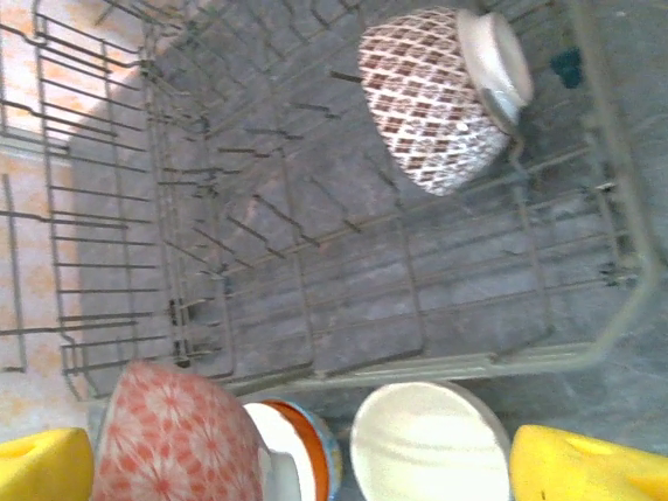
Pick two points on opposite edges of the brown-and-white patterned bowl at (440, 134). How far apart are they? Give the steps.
Physical size ≈ 9.4 cm
Opposite edges: (376, 124), (525, 64)
Size in pixels = √((525 - 376)² + (124 - 64)²) = 161 px
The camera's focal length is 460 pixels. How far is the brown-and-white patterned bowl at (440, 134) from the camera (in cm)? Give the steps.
Depth = focal length · physical size / size in pixels = 460 · 9.4 / 161 = 26.9 cm
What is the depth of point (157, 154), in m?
0.64
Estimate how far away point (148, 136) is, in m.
0.62
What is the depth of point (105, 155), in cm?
74.3
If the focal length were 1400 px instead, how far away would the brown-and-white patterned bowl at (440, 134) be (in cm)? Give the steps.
Depth = focal length · physical size / size in pixels = 1400 · 9.4 / 161 = 81.7 cm
